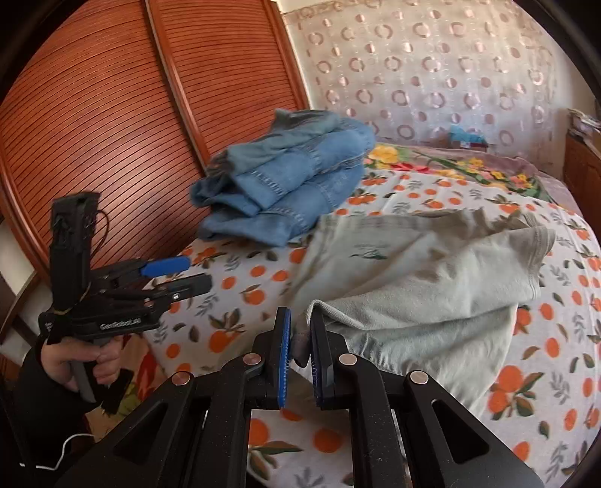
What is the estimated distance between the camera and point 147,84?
0.52 metres

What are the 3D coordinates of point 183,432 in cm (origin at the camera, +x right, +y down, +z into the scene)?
(-3.4, 5.2, 4.6)

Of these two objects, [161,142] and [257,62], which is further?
[257,62]

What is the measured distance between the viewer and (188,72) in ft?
1.98

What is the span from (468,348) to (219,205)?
0.33m

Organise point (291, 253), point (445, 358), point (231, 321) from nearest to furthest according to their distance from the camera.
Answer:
point (445, 358)
point (231, 321)
point (291, 253)

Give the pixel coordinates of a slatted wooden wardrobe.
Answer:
[94, 112]

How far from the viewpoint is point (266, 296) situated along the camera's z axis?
0.24m

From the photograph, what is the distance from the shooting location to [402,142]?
1749mm

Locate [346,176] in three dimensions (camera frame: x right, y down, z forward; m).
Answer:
(0.079, -0.130, 0.364)

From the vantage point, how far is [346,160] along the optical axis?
36.1 centimetres

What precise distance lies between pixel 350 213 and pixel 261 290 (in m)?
0.17

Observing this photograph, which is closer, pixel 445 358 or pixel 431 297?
pixel 445 358

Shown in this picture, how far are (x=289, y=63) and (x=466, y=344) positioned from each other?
1.43m

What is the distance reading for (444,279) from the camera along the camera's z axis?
0.450ft

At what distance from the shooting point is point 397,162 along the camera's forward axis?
1004 millimetres

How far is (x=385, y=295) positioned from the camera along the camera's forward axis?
0.463 ft

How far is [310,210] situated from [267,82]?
101.6 cm
